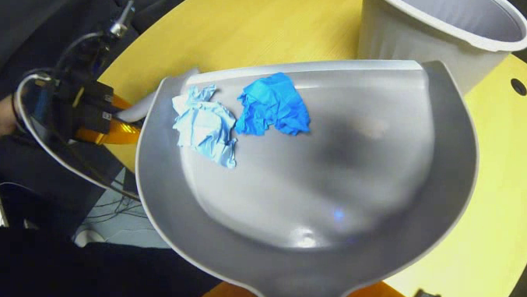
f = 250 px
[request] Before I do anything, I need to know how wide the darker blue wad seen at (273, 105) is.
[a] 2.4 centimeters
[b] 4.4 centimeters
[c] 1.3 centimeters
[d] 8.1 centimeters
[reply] b
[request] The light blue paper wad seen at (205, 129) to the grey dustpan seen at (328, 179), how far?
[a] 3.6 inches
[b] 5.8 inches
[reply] a
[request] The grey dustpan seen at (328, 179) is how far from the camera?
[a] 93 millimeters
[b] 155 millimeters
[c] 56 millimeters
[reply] b
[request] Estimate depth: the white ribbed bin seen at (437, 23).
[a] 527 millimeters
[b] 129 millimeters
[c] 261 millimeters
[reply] b
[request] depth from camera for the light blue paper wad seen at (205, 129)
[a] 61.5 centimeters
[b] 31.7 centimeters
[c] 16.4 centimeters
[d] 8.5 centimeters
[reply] c
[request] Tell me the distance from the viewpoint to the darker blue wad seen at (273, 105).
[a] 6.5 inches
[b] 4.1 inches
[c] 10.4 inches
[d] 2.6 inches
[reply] a
